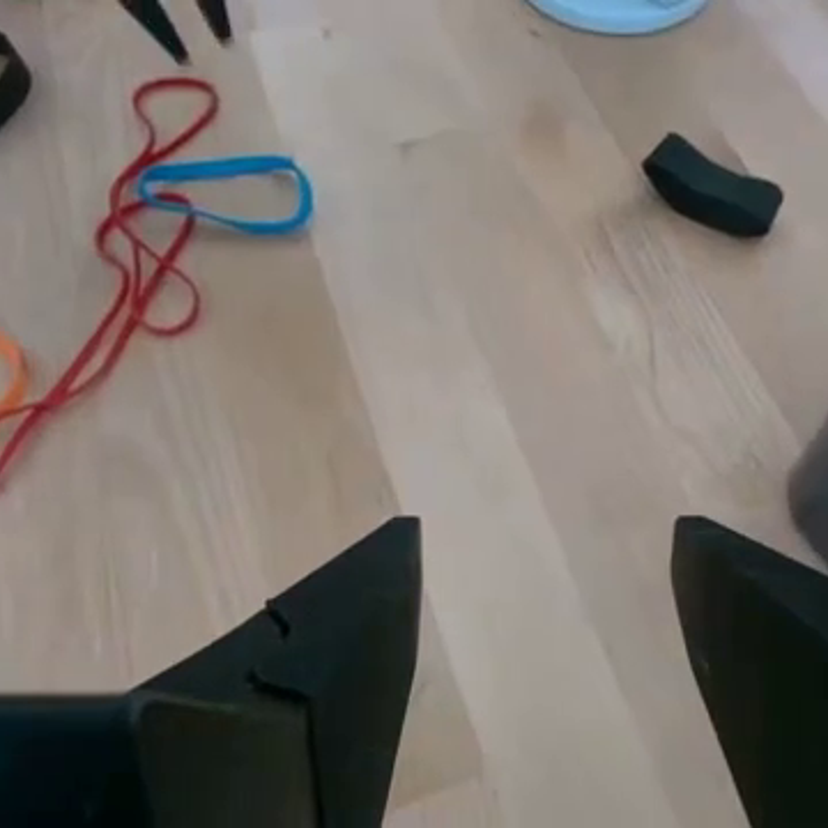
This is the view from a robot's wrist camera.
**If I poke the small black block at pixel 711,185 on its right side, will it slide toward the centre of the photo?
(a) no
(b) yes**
b

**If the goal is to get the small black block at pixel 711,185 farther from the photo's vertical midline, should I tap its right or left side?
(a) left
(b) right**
a

